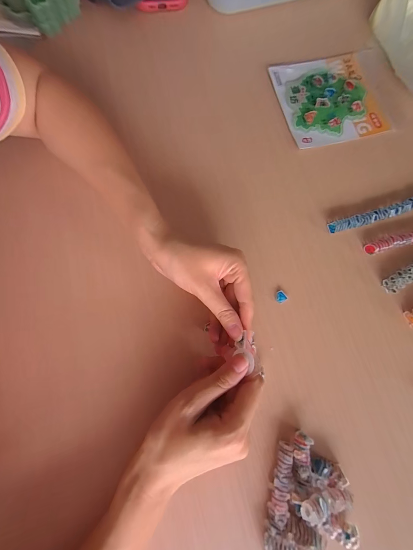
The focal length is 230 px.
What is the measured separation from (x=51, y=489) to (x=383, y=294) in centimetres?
40.1

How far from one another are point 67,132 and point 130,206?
0.383 ft

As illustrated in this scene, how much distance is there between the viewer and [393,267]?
0.887 ft

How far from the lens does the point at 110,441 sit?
22.5 centimetres

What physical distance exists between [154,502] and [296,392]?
0.160 metres

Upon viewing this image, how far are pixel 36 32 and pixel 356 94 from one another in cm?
44.9

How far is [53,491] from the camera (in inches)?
8.66

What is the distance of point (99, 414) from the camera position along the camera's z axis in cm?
23.7

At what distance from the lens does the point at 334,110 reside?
30.9 cm

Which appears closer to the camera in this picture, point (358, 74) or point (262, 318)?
point (262, 318)

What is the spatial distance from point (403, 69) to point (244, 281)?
382mm

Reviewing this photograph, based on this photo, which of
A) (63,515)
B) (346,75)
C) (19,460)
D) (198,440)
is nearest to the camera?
(198,440)

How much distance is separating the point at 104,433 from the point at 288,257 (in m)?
0.270

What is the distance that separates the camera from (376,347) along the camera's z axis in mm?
257

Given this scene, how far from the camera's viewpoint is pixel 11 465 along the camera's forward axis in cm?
23.1

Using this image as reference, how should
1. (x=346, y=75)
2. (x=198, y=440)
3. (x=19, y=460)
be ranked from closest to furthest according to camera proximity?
(x=198, y=440)
(x=19, y=460)
(x=346, y=75)

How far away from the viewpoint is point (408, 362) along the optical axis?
0.252 meters

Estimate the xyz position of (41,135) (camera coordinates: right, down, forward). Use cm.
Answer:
(-17.6, -14.9, 24.6)

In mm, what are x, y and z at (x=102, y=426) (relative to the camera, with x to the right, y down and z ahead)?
(-105, 153, 233)

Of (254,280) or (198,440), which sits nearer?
(198,440)

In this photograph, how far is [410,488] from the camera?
8.98 inches

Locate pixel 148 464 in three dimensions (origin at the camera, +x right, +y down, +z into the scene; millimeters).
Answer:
(-46, 149, 180)

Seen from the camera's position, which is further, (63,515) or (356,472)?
(356,472)
